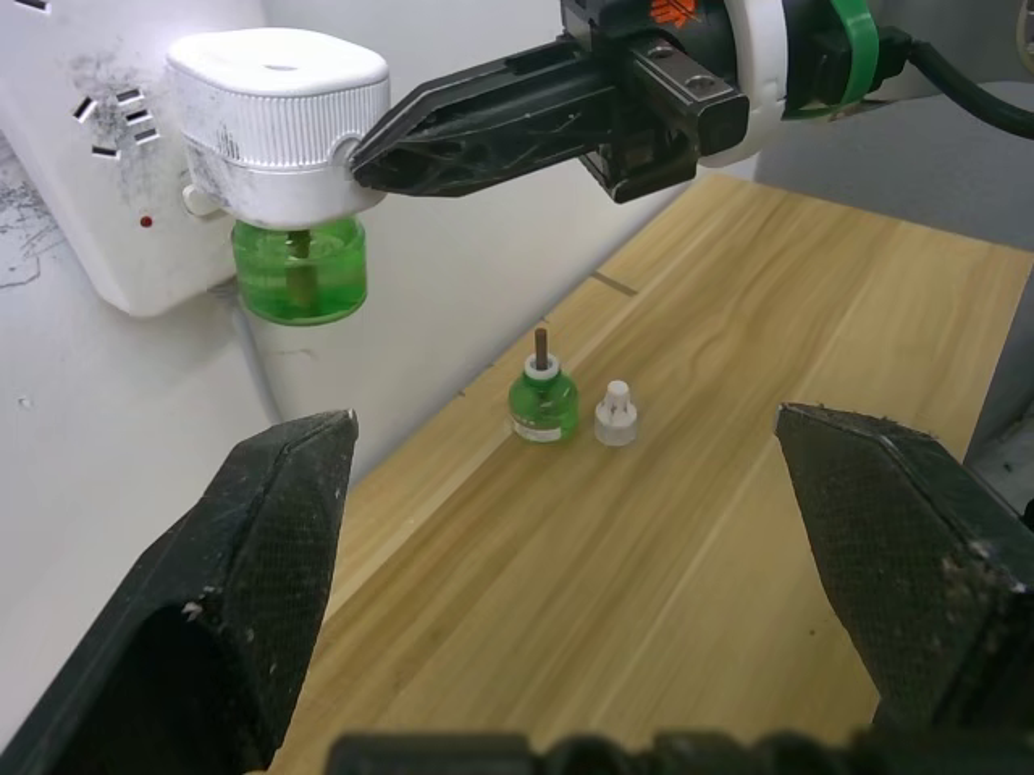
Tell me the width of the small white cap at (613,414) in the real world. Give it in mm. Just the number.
27

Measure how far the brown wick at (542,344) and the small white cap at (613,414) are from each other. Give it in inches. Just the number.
2.5

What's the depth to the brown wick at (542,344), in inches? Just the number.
15.3

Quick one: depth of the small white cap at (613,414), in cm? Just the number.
40.2

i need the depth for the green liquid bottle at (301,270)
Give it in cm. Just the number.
19.9

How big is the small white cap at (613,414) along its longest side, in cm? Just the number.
4.3

